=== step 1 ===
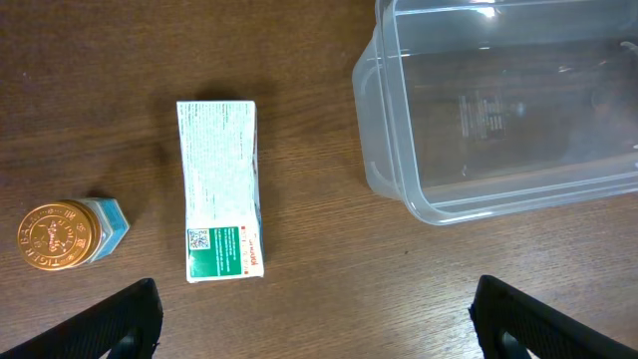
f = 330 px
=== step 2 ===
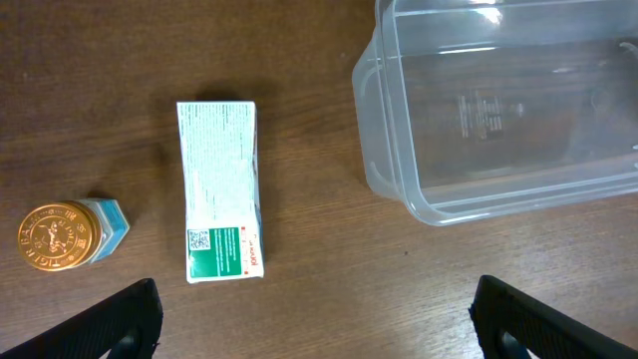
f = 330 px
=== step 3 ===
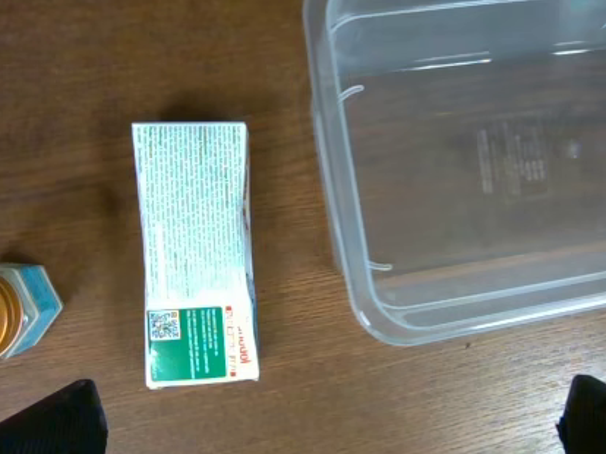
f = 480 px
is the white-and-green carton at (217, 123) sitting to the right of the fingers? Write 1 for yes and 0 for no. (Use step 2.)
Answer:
0
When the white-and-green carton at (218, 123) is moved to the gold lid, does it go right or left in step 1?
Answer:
Left
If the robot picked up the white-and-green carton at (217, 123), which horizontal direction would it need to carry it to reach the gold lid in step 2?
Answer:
Left
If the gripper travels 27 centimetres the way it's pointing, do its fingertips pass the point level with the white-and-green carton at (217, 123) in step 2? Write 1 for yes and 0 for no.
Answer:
1
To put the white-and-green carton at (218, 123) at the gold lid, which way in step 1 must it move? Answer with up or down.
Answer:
Down
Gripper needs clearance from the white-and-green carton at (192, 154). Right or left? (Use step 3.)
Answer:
Right
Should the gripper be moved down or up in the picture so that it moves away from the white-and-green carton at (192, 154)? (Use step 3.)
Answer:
Down
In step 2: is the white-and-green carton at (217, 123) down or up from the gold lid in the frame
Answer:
Up
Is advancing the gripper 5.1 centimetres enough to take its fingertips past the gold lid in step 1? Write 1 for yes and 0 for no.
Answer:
0
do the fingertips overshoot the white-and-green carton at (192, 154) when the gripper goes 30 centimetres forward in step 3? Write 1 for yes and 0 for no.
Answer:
1
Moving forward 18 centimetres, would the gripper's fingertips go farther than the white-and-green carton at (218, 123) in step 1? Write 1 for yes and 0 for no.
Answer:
1
